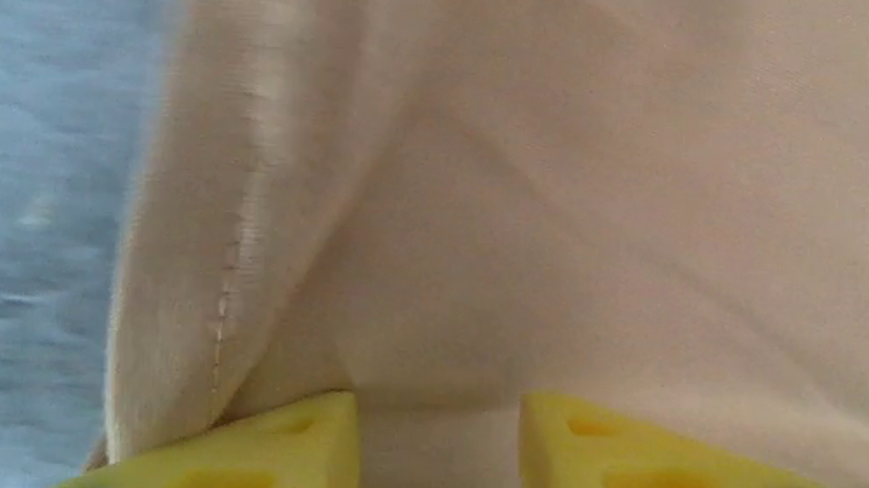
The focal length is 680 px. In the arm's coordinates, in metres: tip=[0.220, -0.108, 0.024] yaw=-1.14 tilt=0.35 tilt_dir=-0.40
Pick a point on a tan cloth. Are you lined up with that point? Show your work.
Tan cloth: pixel (572, 85)
Where the gripper would land: (425, 401)
Offset right in the image ~ 0.022 m
Offset up in the image ~ 0.046 m
Image right, in the arm's axes = (cos(yaw), sin(yaw)) = (cos(-1.14), sin(-1.14)) = (0.418, -0.909)
Image up, in the arm's axes = (-sin(yaw), cos(yaw)) = (0.909, 0.418)
Move = offset right * image right + offset up * image up = 0.022 * (0.418, -0.909) + 0.046 * (0.909, 0.418) = (0.051, -0.001) m
New position = tip + move = (0.220, -0.108) + (0.051, -0.001) = (0.271, -0.109) m
Length of the move = sqrt(0.051**2 + (-0.001)**2) = 0.051 m
Lined up (within 0.02 m)? 0.051 >= 0.02, so no
